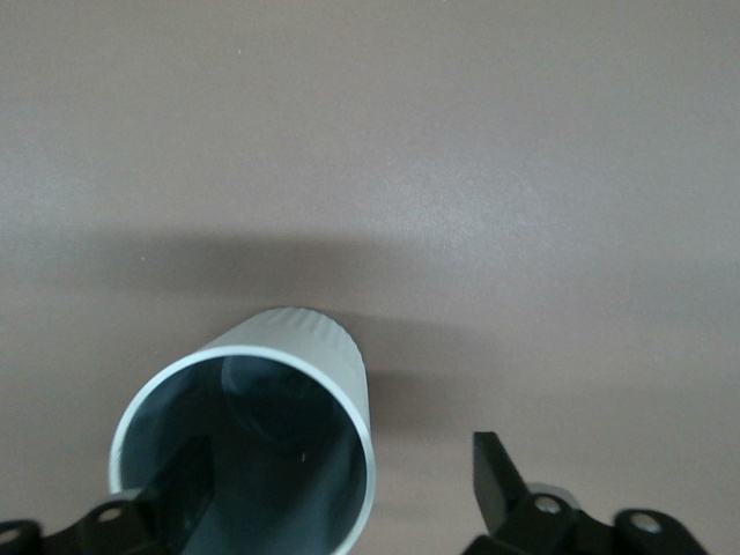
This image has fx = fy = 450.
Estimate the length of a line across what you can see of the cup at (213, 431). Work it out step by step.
Real span ≈ 7.5 cm
Opposite edges: (117, 431), (369, 431)
Span in pixels = 369 − 117 = 252 px
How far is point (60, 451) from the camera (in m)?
0.226
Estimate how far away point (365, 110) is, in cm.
21.2
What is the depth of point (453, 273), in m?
0.220
